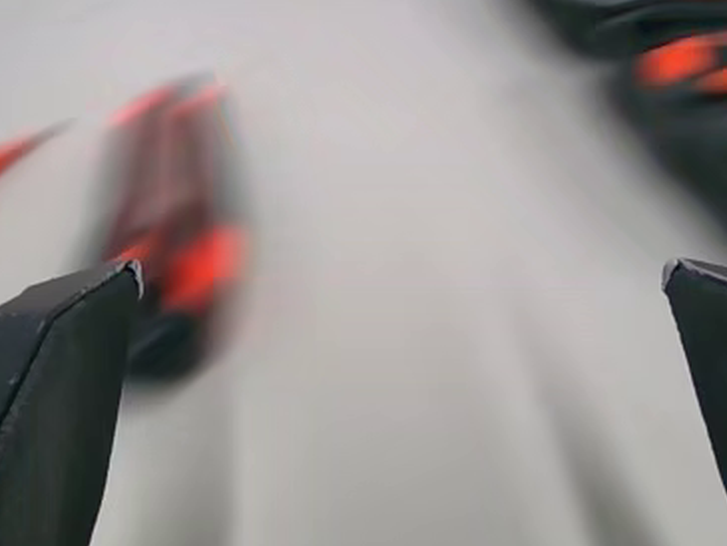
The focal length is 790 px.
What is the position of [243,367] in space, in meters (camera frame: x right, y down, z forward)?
(-0.025, 0.020, 0.167)

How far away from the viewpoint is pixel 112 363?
0.091 meters

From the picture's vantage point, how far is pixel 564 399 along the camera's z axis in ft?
0.536

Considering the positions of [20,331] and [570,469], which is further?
[570,469]

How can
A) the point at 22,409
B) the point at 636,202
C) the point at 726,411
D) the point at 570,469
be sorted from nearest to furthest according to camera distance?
the point at 22,409
the point at 726,411
the point at 570,469
the point at 636,202

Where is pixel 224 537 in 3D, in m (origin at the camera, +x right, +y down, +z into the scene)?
(-0.024, 0.046, 0.137)

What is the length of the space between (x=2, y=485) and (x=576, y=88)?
23.9cm

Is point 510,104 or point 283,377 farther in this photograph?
point 510,104

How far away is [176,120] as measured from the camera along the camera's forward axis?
0.230 metres

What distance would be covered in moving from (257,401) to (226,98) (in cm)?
12.9

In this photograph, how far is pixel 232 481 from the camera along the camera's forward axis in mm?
145

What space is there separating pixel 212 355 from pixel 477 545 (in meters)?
0.068

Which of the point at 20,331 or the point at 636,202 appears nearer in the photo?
the point at 20,331

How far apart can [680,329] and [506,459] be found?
59mm

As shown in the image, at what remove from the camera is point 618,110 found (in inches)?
9.97

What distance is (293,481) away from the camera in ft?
0.480

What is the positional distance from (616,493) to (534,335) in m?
0.042

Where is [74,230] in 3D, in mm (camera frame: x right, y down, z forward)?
(-73, -11, 197)

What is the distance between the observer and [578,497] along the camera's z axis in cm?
14.5

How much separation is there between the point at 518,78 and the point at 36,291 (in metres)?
0.217

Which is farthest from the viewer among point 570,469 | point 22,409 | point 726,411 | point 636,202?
point 636,202

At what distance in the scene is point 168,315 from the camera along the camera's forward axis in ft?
0.546

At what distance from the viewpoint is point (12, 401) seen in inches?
2.62
